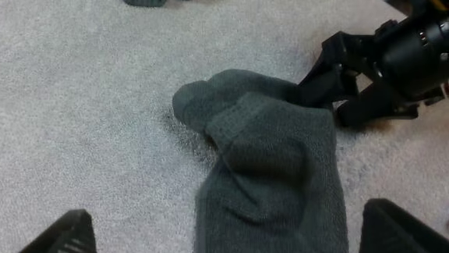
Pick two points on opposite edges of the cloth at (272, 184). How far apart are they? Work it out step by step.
Actual size ≈ 12.7 cm
Edges: (200, 193), (337, 176)
Size in the image = √((337 - 200)² + (193 - 176)²) = 138 px
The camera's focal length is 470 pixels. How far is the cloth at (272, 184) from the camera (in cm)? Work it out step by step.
Distance from the camera = focal length · actual size / size in the image = 470 · 12.7 / 138 = 43.3 cm
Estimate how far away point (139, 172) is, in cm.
42.8
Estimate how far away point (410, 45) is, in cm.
37.6
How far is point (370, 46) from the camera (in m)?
0.398
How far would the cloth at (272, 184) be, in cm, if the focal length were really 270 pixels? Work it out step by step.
Distance from the camera = focal length · actual size / size in the image = 270 · 12.7 / 138 = 24.8 cm
